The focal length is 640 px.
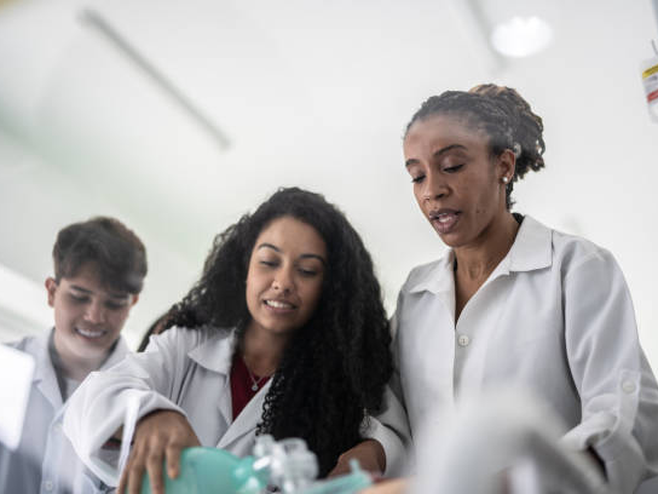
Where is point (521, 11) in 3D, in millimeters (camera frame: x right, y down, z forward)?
(392, -477, 1286)

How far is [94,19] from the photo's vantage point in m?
1.53

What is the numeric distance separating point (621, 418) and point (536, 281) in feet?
0.99

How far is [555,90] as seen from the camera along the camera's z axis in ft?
3.95

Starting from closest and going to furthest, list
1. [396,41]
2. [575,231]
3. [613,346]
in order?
1. [613,346]
2. [575,231]
3. [396,41]

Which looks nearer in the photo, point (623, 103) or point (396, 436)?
point (396, 436)

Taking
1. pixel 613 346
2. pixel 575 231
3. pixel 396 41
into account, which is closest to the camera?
pixel 613 346

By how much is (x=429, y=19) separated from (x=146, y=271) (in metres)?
0.83

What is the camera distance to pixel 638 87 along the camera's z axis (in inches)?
47.0

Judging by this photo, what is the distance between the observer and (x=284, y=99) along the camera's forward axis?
1.51 m

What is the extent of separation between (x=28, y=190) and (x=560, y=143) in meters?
1.18

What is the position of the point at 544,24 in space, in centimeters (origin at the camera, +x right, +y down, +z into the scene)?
(44, -45, 128)

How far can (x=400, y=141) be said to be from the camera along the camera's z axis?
1.26m

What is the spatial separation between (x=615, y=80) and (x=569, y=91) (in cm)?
9

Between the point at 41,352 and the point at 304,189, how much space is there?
626 mm

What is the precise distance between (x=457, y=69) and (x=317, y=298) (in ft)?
1.75

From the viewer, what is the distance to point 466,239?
3.55 ft

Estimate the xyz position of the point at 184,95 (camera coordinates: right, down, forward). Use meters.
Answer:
(-0.35, -0.37, 1.54)

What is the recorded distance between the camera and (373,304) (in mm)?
1211

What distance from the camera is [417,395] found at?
3.45 feet

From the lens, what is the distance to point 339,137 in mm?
1431

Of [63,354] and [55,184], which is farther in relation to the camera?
[55,184]
